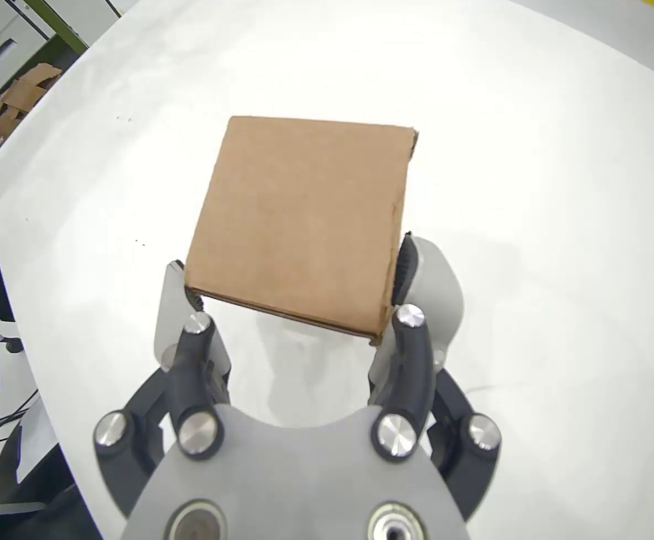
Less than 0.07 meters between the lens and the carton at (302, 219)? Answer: Nope
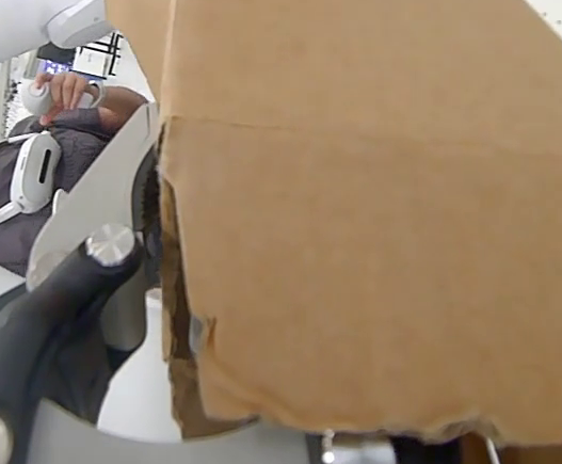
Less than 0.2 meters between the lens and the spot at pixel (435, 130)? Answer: Yep
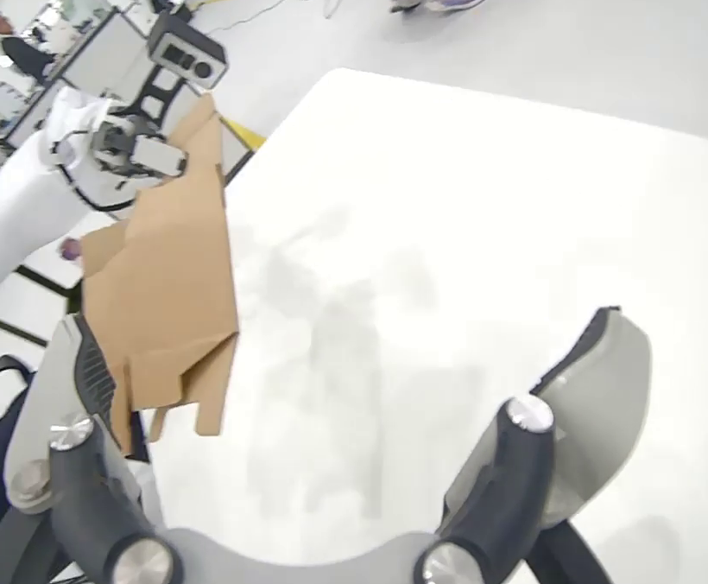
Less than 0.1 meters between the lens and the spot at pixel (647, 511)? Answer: Nope
